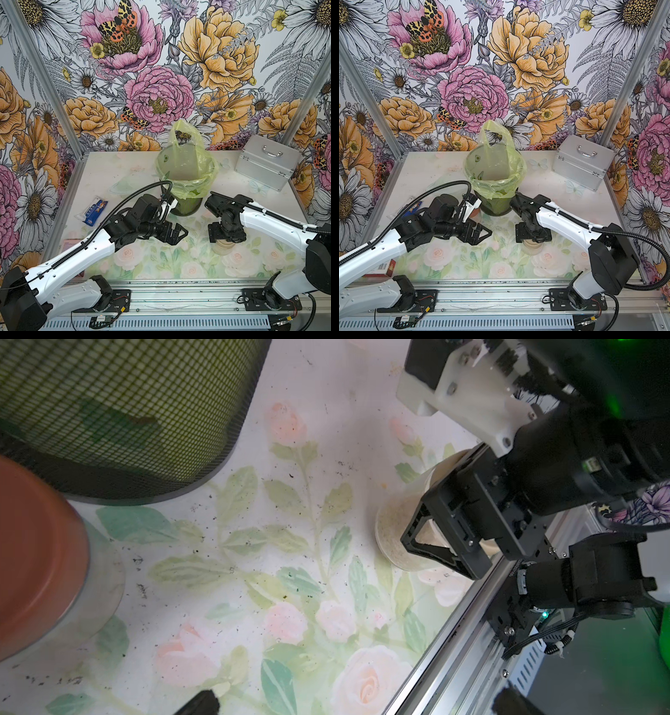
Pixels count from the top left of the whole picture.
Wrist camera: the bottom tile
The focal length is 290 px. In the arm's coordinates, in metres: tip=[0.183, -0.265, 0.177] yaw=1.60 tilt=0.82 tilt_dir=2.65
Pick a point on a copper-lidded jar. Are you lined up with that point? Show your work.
Copper-lidded jar: at (26, 563)
Where the gripper would land if lowered vertically: (266, 651)
Error right in the picture ~ -0.113 m
Error up in the picture ~ 0.047 m
Picture right, in the arm's axes = (cos(yaw), sin(yaw)) = (cos(1.60), sin(1.60)) = (-0.029, 1.000)
Picture up, in the arm's axes = (-sin(yaw), cos(yaw)) = (-1.000, -0.029)
Move = error right * picture right + error up * picture up = -0.113 * (-0.029, 1.000) + 0.047 * (-1.000, -0.029) = (-0.044, -0.114) m
Goal = tip + move = (0.183, -0.265) + (-0.044, -0.114) = (0.139, -0.379) m
Length of the move = sqrt((-0.044)**2 + (-0.114)**2) = 0.122 m
Lined up (within 0.02 m)? 0.122 >= 0.02, so no
